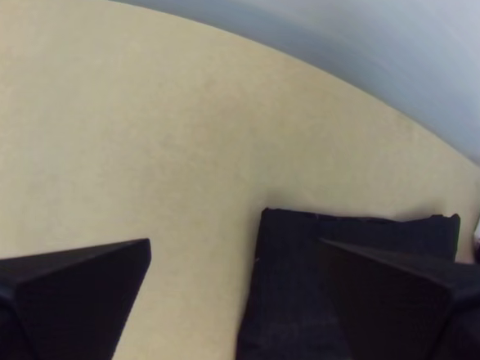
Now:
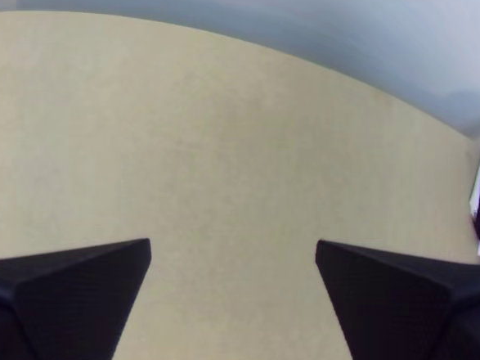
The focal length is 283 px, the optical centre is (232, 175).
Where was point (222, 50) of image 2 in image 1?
[235, 51]
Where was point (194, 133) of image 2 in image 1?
[199, 139]
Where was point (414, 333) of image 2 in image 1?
on the gripper
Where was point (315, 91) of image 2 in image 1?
[328, 102]
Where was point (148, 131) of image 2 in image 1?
[151, 133]
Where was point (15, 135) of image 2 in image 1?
[9, 127]
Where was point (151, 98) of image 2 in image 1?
[156, 98]
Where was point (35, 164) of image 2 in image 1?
[29, 160]
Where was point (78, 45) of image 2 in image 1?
[81, 34]
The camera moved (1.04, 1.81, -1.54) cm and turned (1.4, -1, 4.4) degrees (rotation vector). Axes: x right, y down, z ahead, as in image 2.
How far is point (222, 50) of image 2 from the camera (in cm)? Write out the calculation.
In image 1: (235, 51)
Lens distortion: too large to triangulate
Depth by eye ≈ 31.6 cm
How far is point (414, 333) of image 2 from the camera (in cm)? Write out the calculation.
In image 1: it moves with the camera, so can't triangulate
Depth by eye ≈ 4.9 cm
